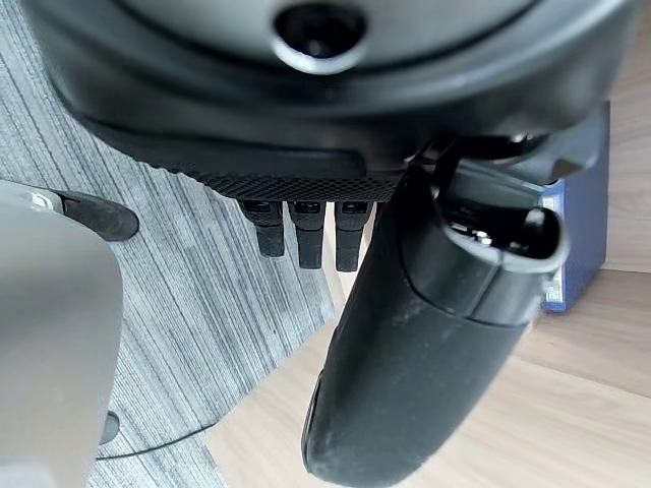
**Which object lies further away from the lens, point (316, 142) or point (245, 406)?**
Point (245, 406)

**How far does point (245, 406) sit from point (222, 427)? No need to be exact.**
0.05 m

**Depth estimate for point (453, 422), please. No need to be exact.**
0.07 m

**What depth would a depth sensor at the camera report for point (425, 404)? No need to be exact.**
0.06 m

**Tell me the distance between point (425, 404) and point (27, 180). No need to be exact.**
0.60 m

